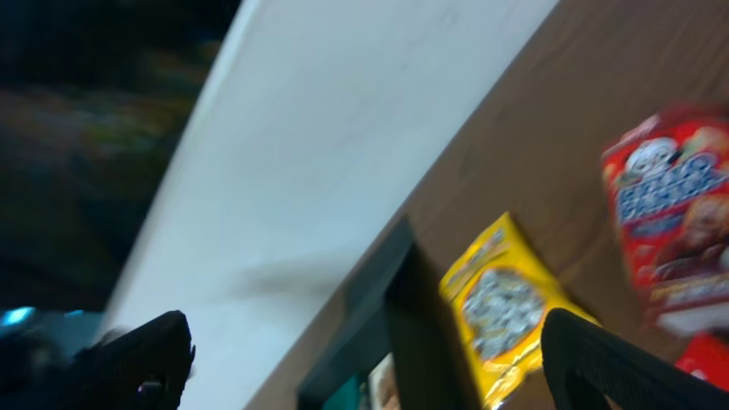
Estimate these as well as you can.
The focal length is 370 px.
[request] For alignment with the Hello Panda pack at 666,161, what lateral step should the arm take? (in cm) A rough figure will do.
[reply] right: 20 centimetres
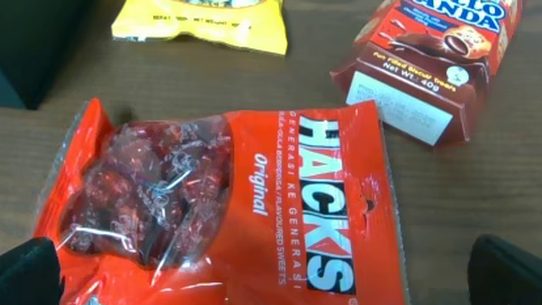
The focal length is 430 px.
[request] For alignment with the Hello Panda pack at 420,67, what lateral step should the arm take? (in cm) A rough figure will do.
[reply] right: 8 centimetres
